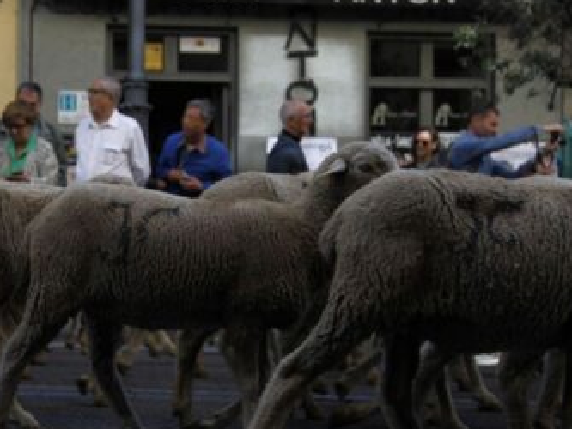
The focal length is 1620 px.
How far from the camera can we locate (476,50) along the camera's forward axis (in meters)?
19.0

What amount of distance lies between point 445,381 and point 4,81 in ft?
44.4

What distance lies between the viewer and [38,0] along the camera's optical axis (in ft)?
68.9

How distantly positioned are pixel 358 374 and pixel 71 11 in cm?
1283

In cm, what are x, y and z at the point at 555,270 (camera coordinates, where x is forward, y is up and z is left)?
(656, -22, -107)

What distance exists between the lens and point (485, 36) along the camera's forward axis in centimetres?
1855

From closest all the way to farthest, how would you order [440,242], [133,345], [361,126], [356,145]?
[440,242] → [356,145] → [133,345] → [361,126]

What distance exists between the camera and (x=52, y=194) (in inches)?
351

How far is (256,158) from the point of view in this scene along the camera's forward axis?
2195 centimetres

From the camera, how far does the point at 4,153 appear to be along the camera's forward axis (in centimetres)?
1157

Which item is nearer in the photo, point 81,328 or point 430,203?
point 430,203

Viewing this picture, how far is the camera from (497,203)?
6597mm

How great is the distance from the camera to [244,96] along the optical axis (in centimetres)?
2199

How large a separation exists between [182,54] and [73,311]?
1465cm

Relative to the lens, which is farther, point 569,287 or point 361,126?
point 361,126

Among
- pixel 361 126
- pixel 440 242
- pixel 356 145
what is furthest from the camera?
pixel 361 126

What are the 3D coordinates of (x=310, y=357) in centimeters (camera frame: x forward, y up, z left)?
(643, -57, -10)

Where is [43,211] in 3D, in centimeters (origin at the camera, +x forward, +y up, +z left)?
(769, 1, 115)

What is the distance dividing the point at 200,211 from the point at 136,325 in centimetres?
64

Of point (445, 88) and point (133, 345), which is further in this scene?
point (445, 88)

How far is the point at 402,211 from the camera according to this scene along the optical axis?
6381mm

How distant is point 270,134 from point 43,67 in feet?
10.5

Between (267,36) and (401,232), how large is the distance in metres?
15.8
